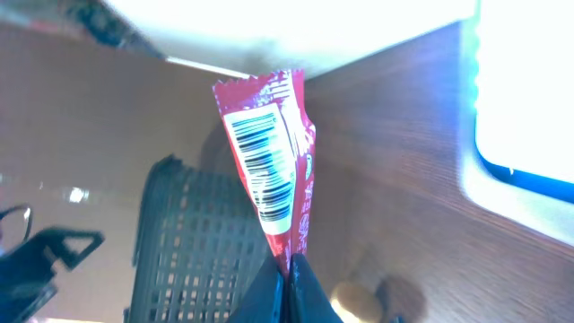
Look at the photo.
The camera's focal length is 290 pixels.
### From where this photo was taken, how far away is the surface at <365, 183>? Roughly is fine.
Approx. 0.35 m

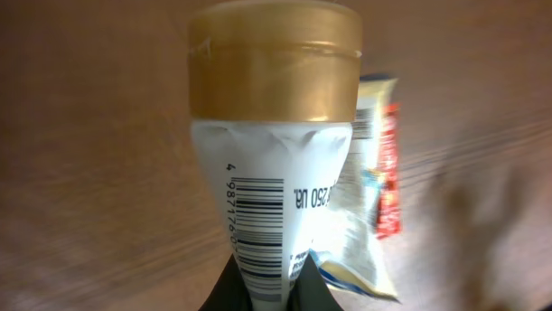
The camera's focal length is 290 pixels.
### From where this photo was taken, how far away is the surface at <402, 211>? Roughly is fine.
Approx. 0.36 m

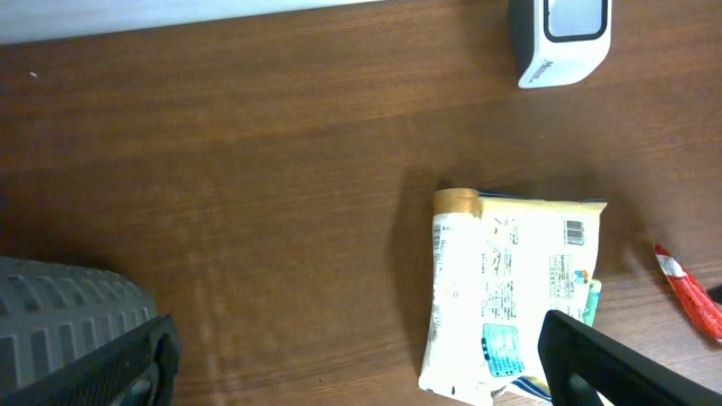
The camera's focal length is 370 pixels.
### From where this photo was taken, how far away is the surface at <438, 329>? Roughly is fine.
Approx. 0.36 m

